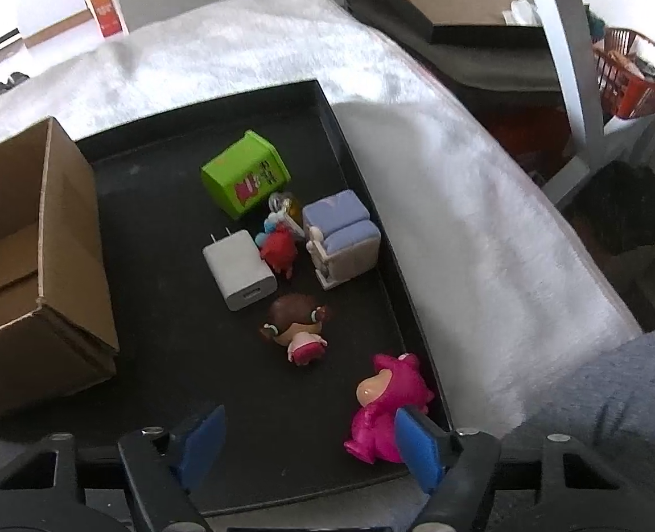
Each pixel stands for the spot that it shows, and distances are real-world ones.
1. Next, the distance between the spot at pixel x=635, y=81 and the spot at pixel x=235, y=296. Tell me briefly.
Best guess: 0.522 m.
2. Of the two, the spot at pixel x=235, y=296 and the spot at pixel x=635, y=81, which is closest to the camera? Tell me briefly.
The spot at pixel x=235, y=296 is closer to the camera.
3. depth of the spot at pixel x=348, y=106
Tell me briefly.
Roughly 0.394 m from the viewpoint.
4. In this photo, does the spot at pixel x=86, y=345 lie less than 0.13 m from the point the shot was taken from? Yes or no?
no
5. Depth-wise, how much farther is the spot at pixel x=173, y=11 than the spot at pixel x=572, y=19? Tell me briefly.
by 1.005 m
6. i need the depth for the spot at pixel x=279, y=313
Tell me briefly.
0.250 m.
